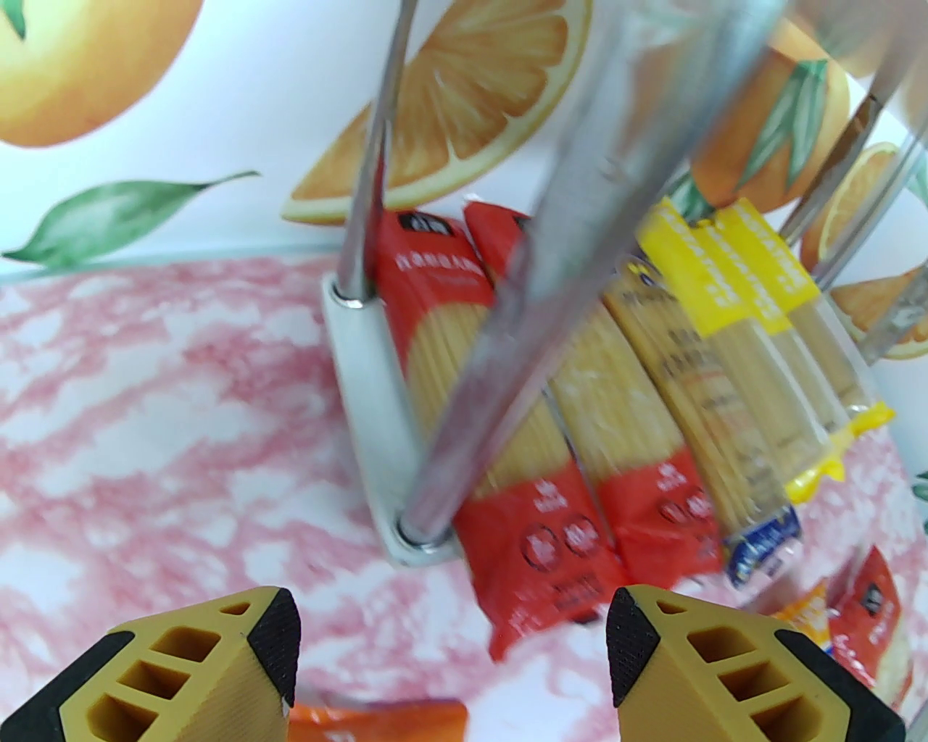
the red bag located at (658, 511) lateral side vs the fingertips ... Right.
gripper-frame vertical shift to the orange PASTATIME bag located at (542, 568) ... 83 millimeters down.
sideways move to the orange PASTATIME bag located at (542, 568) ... 49 millimeters right.
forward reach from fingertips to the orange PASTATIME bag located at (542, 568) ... 75 millimeters.
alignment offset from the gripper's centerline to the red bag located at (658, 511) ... 115 millimeters right, 82 millimeters down.
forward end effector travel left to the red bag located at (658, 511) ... 103 millimeters.
